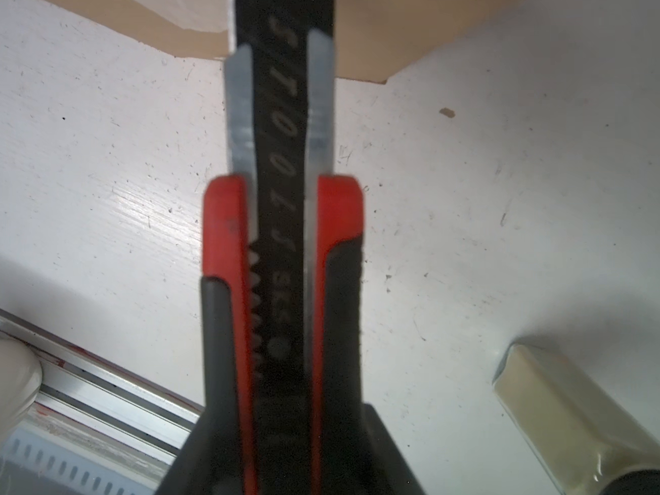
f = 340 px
What distance separates the spot at pixel 522,92 from the camera? No need to be exact.
=> 212 millimeters
Distance, the spot at pixel 14,454 to the spot at pixel 413,278? No need to be exact.
=> 372 millimeters
Give the depth of the spot at pixel 574,116 relative to the camera. No need to be exact.
=> 218 millimeters
The spot at pixel 574,116 is how far from the spot at pixel 47,328? No need to be exact.
=> 393 millimeters
